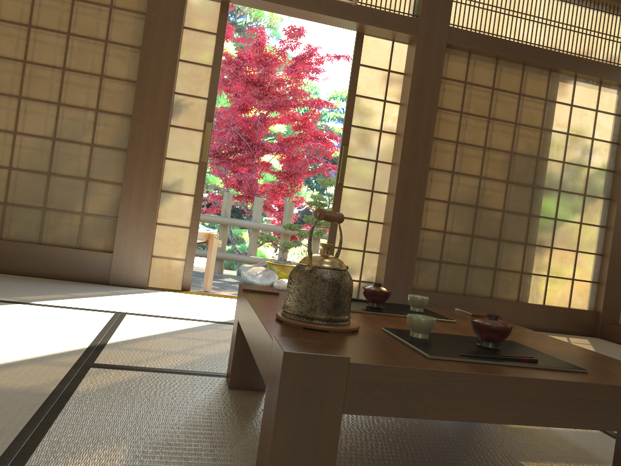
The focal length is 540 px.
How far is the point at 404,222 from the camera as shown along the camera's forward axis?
429cm

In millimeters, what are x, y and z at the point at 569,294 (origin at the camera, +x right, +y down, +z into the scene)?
(2285, 542, 4739)

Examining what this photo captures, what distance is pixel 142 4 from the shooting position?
3.90 meters

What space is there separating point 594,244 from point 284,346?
454 cm

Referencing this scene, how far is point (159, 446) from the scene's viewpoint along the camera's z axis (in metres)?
1.32

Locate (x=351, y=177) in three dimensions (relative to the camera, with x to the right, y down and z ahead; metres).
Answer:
(0.33, -0.45, 4.39)

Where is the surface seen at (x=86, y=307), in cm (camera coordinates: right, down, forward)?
(-121, 40, 291)

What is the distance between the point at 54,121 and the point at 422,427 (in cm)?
332

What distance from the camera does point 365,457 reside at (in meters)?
1.43

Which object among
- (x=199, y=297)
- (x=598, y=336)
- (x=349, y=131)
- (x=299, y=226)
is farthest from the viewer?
(x=299, y=226)

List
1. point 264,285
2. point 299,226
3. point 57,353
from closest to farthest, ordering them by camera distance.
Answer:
point 57,353
point 264,285
point 299,226

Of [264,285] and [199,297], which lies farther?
[264,285]

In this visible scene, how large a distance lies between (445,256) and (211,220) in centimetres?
317

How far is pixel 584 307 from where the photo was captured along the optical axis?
4.77 m

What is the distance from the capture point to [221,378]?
1959 millimetres

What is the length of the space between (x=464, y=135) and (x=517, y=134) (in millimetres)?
490

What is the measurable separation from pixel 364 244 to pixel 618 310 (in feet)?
7.76

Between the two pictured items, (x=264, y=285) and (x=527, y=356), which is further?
(x=264, y=285)

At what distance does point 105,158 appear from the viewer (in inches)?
153

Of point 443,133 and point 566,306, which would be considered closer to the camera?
point 443,133

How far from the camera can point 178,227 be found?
4.12m

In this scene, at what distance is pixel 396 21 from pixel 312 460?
389cm

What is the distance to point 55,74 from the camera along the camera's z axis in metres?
3.80
